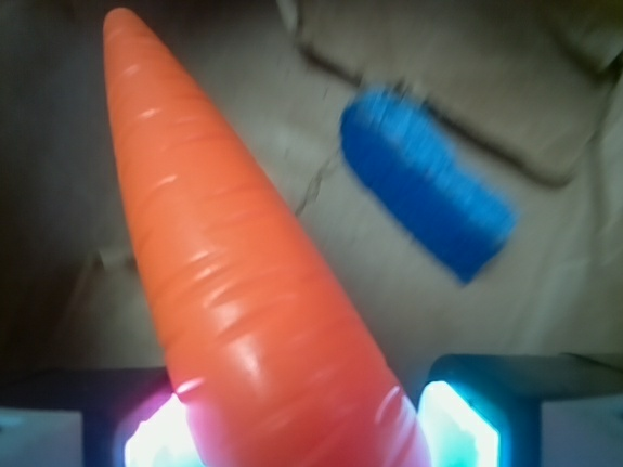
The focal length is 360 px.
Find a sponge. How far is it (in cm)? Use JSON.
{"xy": [394, 148], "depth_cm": 11.8}
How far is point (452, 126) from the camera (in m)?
0.138
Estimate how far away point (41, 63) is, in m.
0.116
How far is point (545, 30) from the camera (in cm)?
13.5
